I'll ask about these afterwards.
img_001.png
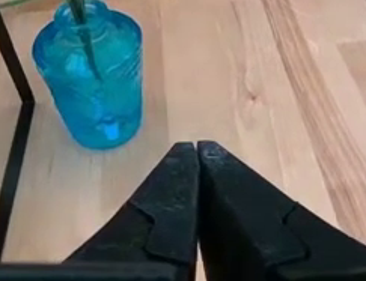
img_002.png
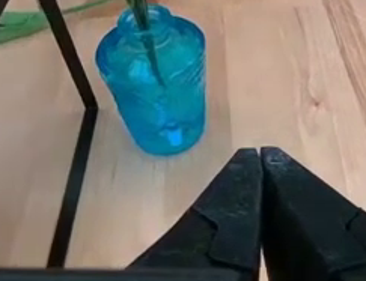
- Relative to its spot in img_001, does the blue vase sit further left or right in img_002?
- Right.
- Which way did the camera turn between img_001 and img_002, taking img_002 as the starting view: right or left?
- Right.
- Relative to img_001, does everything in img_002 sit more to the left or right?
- Right.
